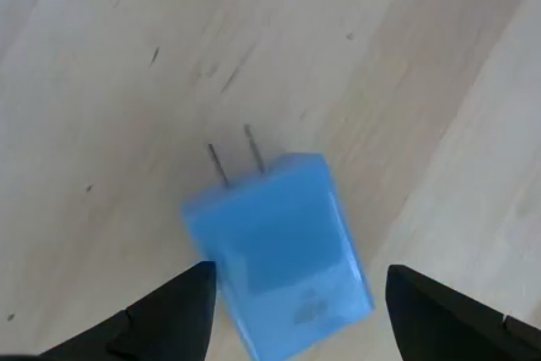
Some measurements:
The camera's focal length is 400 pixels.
You're looking through the wrist camera. How would you move to aim straight at the lilac-blue plug adapter seen at 279,259, in millimetres? Roughly is fine. Just the number. Use signs: + is right and down.

[-5, -3]

The lilac-blue plug adapter seen at 279,259 is how far from the camera, in millimetres? Roughly is fine. Just the number.

116

